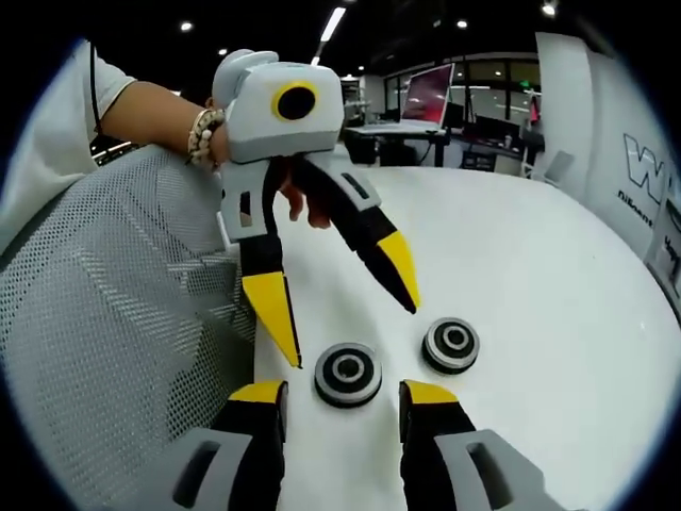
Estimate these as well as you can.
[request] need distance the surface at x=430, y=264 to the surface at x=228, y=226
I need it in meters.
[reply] 0.200
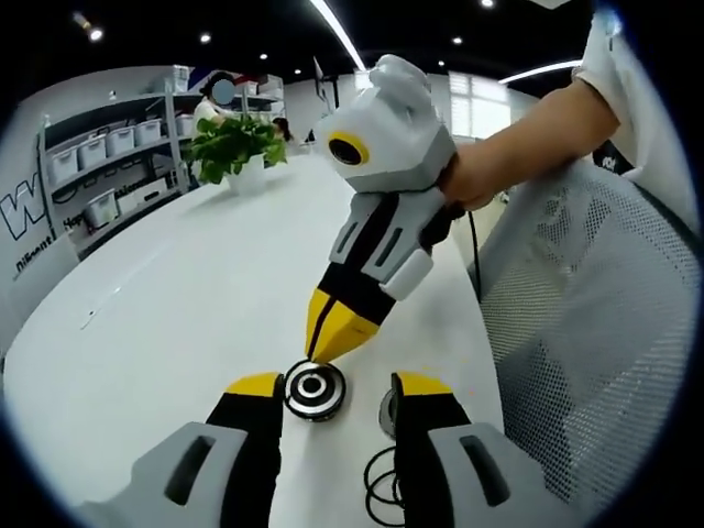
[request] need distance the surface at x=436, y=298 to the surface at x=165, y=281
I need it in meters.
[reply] 0.398
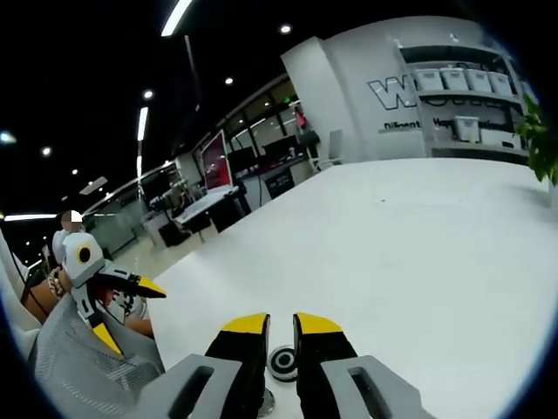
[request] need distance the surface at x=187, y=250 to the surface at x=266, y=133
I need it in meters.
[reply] 2.877
